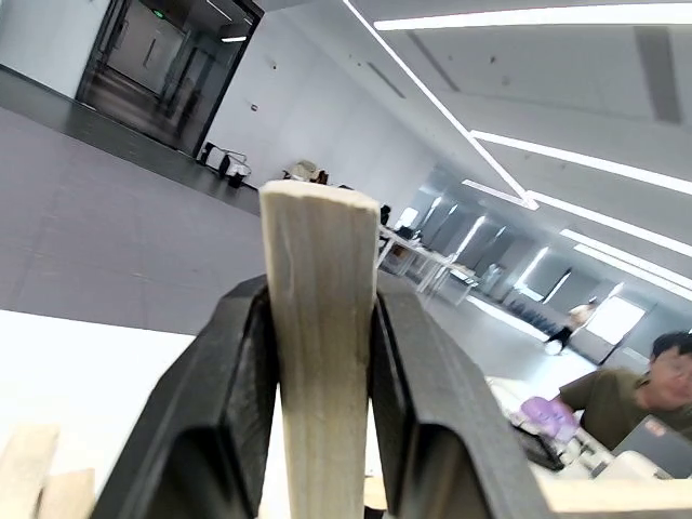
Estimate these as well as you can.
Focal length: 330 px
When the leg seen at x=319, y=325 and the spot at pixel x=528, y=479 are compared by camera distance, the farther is the leg seen at x=319, y=325.
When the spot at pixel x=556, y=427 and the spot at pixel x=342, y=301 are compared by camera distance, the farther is the spot at pixel x=556, y=427.
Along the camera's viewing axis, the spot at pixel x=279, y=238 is 69 mm out.
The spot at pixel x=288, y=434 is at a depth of 88 mm.
